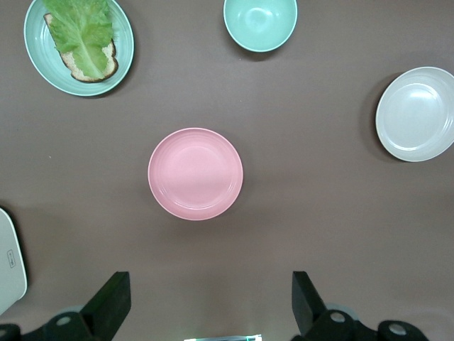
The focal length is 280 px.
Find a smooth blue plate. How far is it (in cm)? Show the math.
Pixel: (260, 25)
Endpoints: (226, 25), (294, 25)
Span in pixels = 294 - 226 = 68 px
Physical span ~ 12.6 cm
Depth = focal length * physical span / span in pixels = 280 * 12.6 / 68 = 51.9 cm
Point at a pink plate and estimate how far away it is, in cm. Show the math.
Pixel: (194, 167)
Endpoints: (148, 174), (242, 174)
Span in pixels = 242 - 148 = 94 px
Physical span ~ 19.7 cm
Depth = focal length * physical span / span in pixels = 280 * 19.7 / 94 = 58.7 cm
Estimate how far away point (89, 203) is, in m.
0.60
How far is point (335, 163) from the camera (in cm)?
60.9
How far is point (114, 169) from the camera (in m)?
0.59
